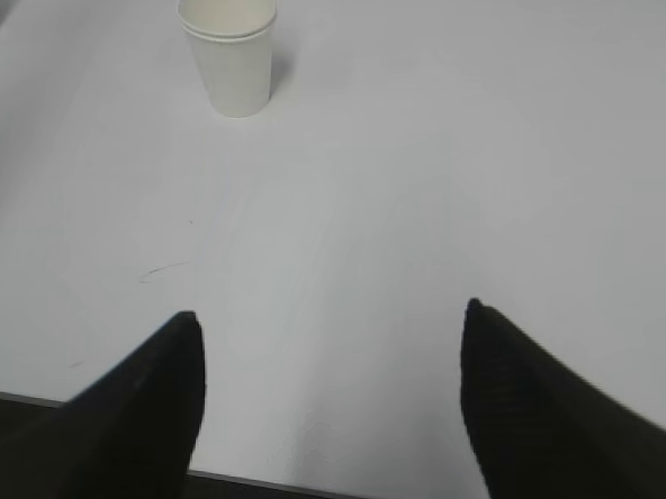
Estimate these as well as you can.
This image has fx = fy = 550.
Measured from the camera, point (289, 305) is 371 mm away.
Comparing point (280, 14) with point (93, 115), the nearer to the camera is point (93, 115).
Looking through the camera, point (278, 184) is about 428 mm away.
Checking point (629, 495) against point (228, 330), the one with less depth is point (629, 495).
